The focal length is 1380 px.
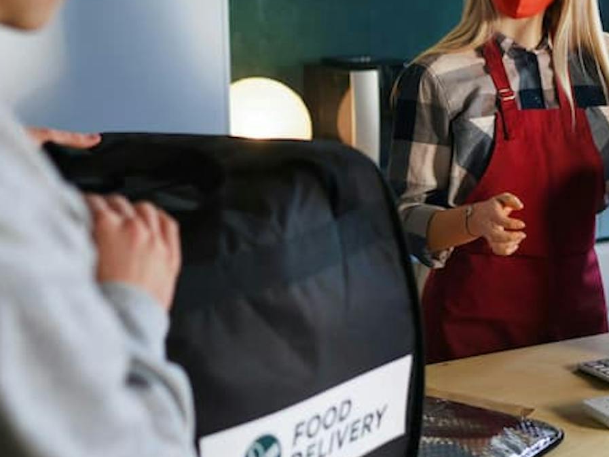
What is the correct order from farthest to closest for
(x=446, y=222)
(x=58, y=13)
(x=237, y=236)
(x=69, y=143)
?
1. (x=58, y=13)
2. (x=446, y=222)
3. (x=69, y=143)
4. (x=237, y=236)

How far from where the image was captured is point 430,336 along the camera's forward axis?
90.3 inches

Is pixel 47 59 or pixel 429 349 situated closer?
pixel 429 349

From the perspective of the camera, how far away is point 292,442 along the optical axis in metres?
1.05

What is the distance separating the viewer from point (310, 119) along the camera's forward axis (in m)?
3.64

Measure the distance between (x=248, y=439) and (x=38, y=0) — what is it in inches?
15.3

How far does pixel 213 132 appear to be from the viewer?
129 inches

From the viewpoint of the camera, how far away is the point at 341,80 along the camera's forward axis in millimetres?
3505

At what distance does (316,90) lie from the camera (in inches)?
142

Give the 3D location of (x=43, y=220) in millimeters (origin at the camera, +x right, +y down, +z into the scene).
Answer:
(-133, -4, 708)

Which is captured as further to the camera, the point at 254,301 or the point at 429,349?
the point at 429,349

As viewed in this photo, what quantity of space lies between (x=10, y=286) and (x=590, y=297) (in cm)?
171

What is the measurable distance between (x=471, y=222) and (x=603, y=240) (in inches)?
64.6

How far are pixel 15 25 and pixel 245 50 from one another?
2.82 m

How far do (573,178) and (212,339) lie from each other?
1.31 meters

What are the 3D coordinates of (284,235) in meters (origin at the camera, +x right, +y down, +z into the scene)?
(-0.02, 0.01, 1.04)

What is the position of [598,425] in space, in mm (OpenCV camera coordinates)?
(336, 225, 1582)

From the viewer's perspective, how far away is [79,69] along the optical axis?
121 inches

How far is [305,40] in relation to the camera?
3648mm

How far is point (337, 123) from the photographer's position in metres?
3.53

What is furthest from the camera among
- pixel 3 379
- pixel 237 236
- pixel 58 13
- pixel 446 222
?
pixel 58 13

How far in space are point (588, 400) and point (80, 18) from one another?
1776mm

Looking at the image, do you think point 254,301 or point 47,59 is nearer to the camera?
point 254,301
